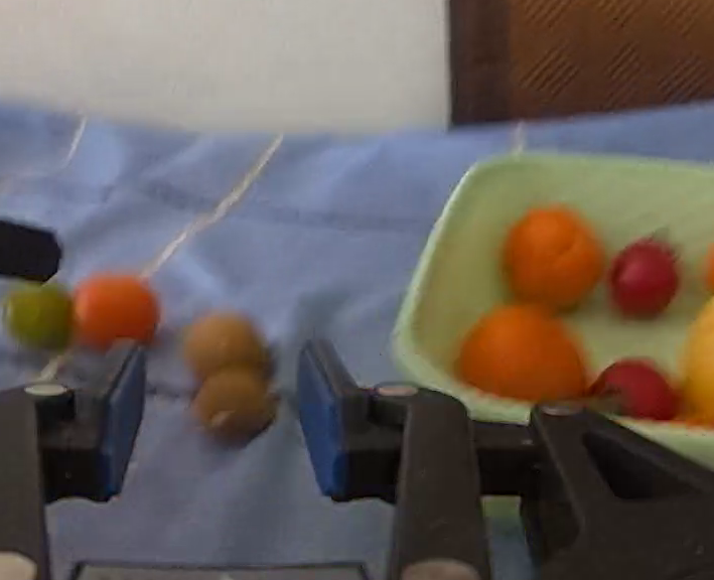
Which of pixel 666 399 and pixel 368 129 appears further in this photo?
pixel 368 129

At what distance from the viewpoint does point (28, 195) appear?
41.4 centimetres

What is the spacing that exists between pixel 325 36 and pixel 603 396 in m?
0.327

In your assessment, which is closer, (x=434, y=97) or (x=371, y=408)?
(x=371, y=408)

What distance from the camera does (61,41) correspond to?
0.495 metres

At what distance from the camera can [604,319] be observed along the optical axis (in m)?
0.282

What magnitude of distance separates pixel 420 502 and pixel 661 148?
1.230 ft

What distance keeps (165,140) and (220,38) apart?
77 mm

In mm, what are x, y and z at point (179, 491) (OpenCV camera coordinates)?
(-49, 59, 206)

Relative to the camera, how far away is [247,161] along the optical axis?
0.449 m

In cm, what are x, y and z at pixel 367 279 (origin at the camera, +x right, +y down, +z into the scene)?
(0.4, -0.4, 31.5)

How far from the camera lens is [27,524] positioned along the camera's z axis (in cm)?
6.4

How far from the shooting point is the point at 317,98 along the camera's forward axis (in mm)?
474

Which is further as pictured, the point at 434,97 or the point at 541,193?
the point at 434,97

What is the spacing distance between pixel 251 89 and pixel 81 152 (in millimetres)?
124

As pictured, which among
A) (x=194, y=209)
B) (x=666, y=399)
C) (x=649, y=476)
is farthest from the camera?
(x=194, y=209)

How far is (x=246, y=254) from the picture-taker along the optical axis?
13.52 inches

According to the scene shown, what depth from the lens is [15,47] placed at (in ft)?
1.660

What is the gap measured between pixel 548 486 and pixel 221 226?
12.15 inches

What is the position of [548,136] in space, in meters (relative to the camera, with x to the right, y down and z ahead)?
(0.112, -0.084, 0.416)

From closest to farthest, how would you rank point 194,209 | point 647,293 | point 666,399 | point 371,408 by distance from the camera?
1. point 371,408
2. point 666,399
3. point 647,293
4. point 194,209

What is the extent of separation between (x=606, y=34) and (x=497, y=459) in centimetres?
36.2

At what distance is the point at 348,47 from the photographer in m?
0.452
